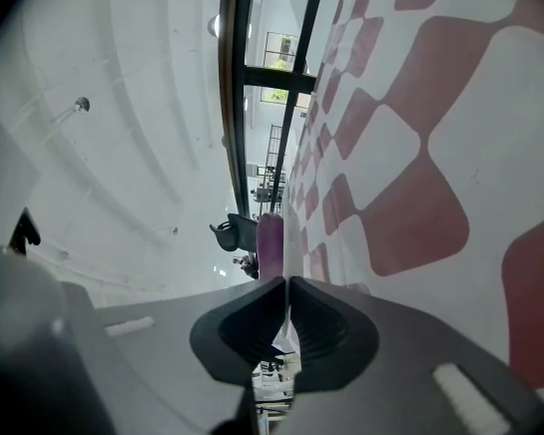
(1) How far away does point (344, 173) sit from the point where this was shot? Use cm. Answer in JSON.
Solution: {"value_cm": 16.7}
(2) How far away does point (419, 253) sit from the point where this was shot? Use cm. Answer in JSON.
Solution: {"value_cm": 6.4}
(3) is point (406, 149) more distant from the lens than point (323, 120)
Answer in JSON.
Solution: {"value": false}
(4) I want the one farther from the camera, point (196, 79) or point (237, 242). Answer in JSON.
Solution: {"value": "point (196, 79)"}
